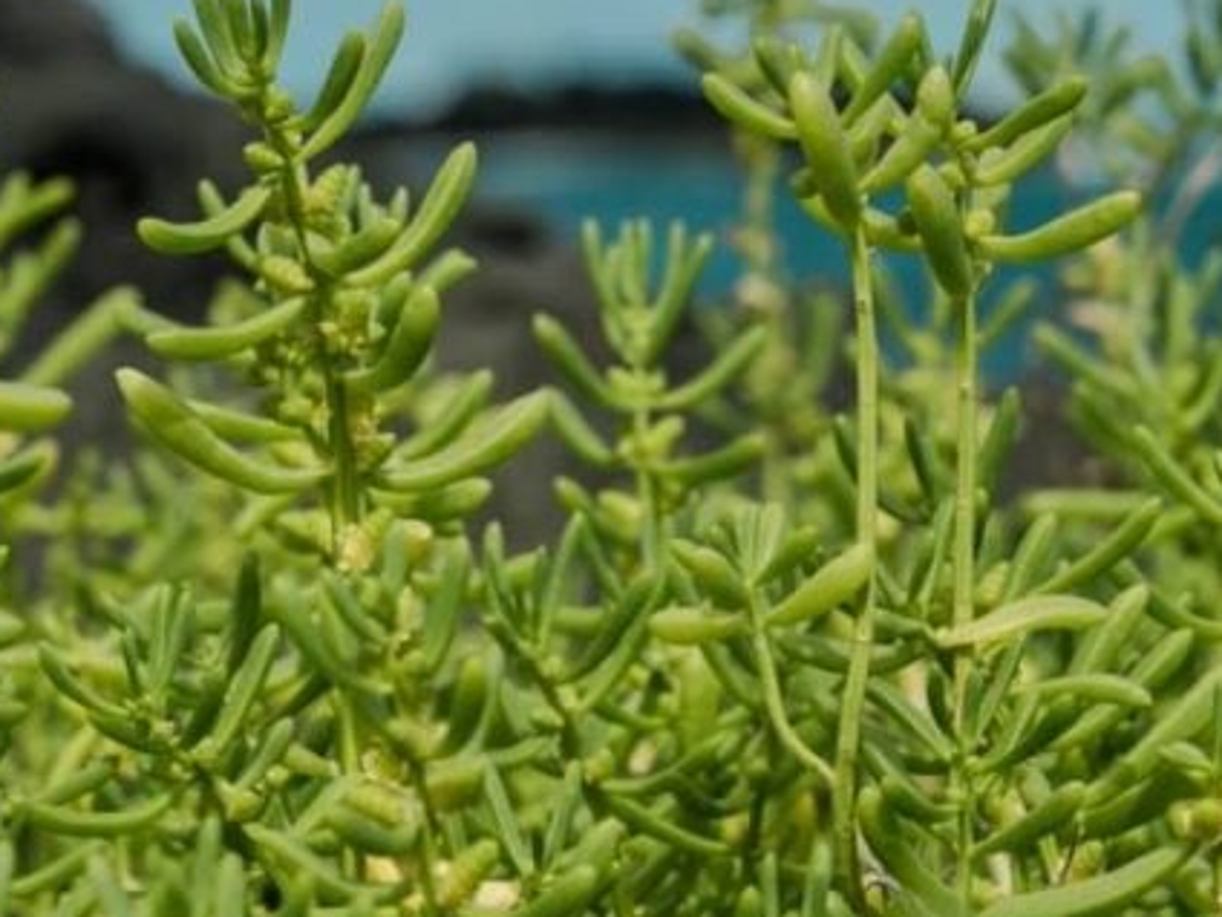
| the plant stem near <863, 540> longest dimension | 3.6 in |
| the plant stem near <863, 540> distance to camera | 30.8 in |
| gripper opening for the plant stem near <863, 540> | 0.1 in |
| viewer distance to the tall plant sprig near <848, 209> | 31.1 in |
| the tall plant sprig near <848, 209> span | 4.7 in |
